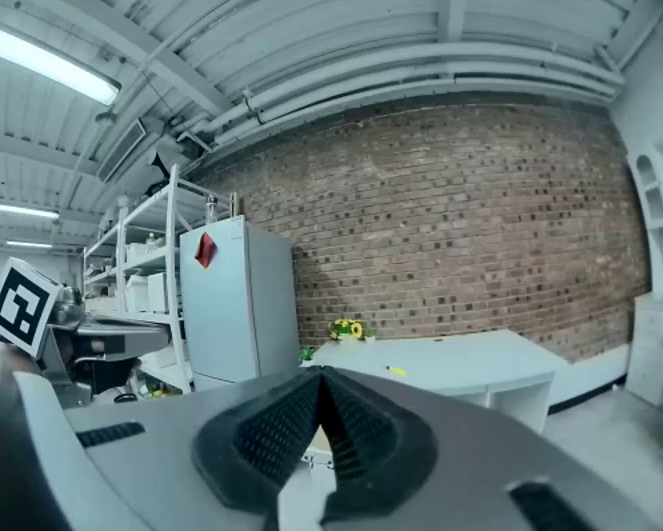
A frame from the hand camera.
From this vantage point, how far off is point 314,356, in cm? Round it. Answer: ~107 cm
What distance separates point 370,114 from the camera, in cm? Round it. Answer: ~137 cm
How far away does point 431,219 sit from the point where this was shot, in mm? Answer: ~1223 mm
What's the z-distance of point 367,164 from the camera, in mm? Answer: ~1359 mm
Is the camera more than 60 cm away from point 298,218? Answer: yes
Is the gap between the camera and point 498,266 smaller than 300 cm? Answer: yes
